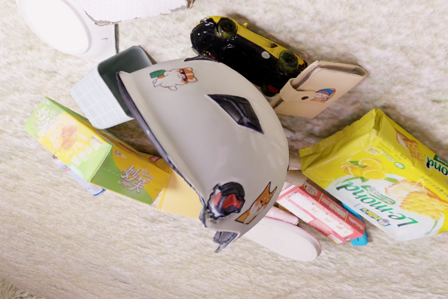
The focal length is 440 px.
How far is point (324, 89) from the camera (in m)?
0.554
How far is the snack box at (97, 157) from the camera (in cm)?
75.7
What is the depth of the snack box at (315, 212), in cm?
78.9
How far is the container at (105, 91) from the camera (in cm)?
67.1
